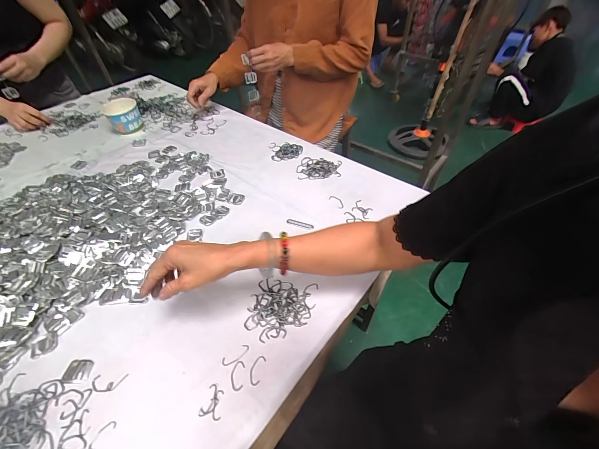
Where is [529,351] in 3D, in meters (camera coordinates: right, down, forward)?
(0.158, 0.087, 0.190)

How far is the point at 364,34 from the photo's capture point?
2.593ft

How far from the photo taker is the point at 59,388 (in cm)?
38.2

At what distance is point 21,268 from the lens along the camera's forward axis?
0.477 m

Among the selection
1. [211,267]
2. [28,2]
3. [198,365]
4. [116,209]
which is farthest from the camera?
[28,2]

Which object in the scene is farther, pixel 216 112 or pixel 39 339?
pixel 216 112

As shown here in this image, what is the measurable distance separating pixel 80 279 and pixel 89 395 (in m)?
0.193

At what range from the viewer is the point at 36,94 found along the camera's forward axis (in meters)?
1.039

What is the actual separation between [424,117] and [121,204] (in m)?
2.066

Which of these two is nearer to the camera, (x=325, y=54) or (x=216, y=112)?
(x=325, y=54)

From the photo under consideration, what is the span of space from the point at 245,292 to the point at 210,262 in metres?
0.142

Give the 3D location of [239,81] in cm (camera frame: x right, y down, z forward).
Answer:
(-20.4, -48.6, 94.1)

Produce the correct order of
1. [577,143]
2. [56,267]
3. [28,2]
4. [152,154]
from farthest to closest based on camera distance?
[28,2] → [152,154] → [56,267] → [577,143]

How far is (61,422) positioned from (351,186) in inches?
24.41

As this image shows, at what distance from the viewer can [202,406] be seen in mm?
362

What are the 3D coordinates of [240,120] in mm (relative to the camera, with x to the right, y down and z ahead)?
(-182, -326, 863)

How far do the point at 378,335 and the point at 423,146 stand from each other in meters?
1.467

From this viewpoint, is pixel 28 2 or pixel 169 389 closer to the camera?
pixel 169 389

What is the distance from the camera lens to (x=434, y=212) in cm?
29.9

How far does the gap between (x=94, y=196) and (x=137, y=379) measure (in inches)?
16.76

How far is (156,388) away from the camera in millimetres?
378

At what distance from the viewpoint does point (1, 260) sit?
0.483 m

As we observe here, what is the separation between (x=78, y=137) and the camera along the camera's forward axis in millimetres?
842
